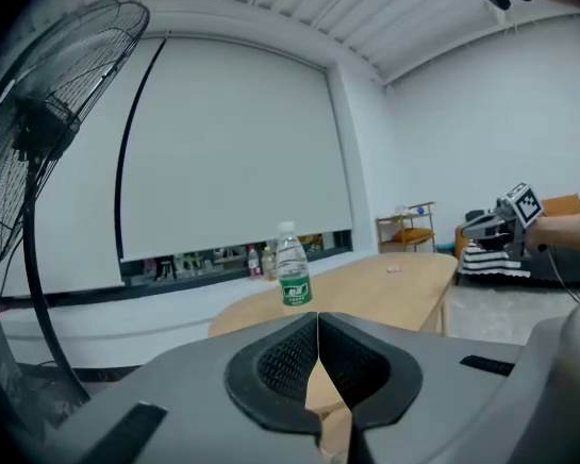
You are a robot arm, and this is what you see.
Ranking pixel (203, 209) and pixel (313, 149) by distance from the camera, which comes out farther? pixel (313, 149)
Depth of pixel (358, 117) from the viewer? 1325 millimetres
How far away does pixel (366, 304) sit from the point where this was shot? 360 millimetres
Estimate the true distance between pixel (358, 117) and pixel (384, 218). 1058 millimetres
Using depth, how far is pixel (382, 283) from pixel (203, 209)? 1005 millimetres
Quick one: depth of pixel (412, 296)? 331 millimetres
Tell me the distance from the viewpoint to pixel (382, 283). 466 millimetres
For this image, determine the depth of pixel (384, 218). 1260 millimetres
